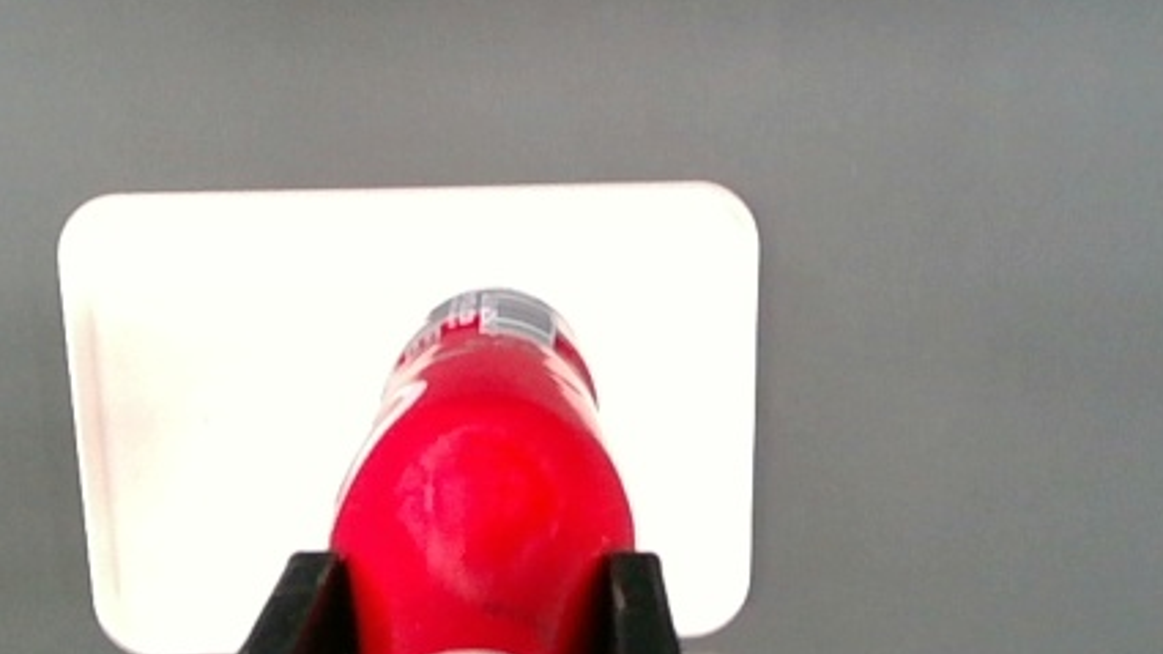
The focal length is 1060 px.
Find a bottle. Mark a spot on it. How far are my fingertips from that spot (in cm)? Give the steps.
Where the fingertips would meet: pixel (461, 607), depth ≈ 15.5 cm
Bottle: pixel (480, 524), depth ≈ 13.5 cm
Forward = object depth − fingertip depth = 13.5 − 15.5 = -2.0 cm
Right of the fingertips ≈ 0.4 cm
Down from the fingertips ≈ -1.8 cm
Distance = √(forward² + right² + down²) = √((-2.0)² + 0.4² + (-1.8)²) = 2.7 cm
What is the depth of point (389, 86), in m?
0.561
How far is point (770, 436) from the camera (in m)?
0.606
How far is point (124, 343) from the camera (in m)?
0.572
